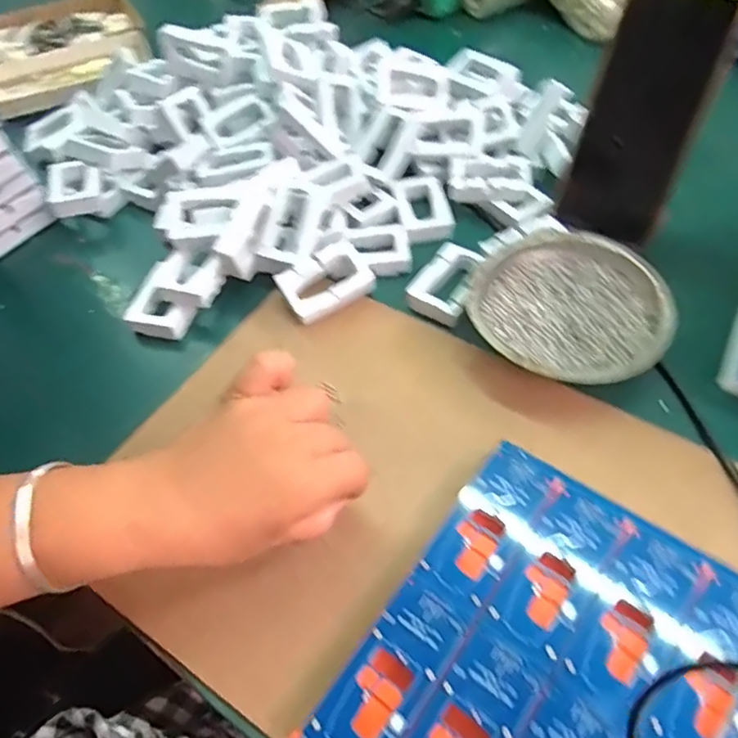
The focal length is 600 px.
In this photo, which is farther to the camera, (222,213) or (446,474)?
(222,213)

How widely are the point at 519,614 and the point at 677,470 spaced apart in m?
0.14

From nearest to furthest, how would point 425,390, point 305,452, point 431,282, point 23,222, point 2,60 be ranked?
1. point 305,452
2. point 425,390
3. point 431,282
4. point 23,222
5. point 2,60

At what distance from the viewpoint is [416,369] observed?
41.5cm

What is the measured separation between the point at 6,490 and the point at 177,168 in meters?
0.31

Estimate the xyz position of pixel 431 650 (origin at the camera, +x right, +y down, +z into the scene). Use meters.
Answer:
(0.031, 0.137, 0.292)

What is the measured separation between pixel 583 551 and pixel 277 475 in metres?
0.17

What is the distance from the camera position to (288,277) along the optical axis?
0.44 meters

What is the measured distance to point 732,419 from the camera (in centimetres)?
37.9

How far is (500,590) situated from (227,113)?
1.523 feet

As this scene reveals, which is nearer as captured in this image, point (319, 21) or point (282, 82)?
point (282, 82)

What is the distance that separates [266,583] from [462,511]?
0.380 ft

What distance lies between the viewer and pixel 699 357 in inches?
16.17

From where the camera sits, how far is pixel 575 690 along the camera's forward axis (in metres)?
0.28

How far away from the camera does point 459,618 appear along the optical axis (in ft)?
0.98

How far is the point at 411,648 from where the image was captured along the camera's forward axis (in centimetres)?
29.1

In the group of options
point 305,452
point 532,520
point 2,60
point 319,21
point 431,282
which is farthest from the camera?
point 2,60

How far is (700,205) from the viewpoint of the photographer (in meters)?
0.48

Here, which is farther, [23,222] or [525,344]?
[23,222]

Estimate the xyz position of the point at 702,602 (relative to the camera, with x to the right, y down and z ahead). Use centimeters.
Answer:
(16.5, 11.6, 29.6)

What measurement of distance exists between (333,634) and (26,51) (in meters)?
0.77

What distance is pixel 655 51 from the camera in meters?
0.39

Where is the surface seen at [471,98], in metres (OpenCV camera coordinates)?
(0.091, -0.239, 0.527)
